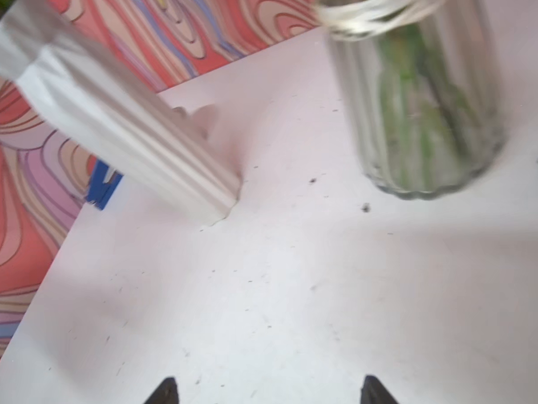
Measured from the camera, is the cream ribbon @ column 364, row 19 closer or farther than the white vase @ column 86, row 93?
Closer.
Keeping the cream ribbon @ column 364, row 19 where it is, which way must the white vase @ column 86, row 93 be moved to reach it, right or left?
Right.
